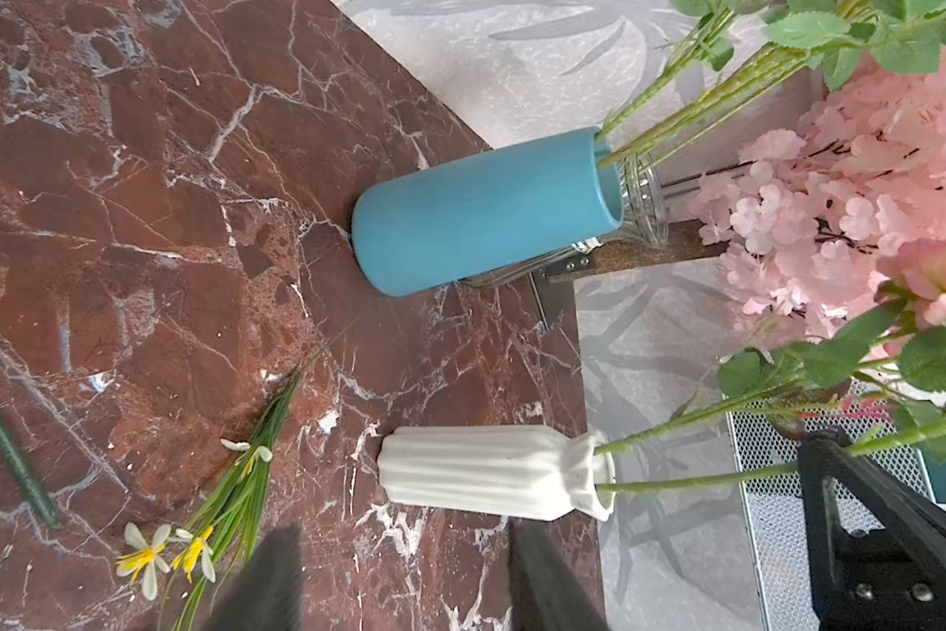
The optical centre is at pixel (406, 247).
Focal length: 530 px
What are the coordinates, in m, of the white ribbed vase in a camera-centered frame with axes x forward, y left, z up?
(0.372, -0.067, -0.143)
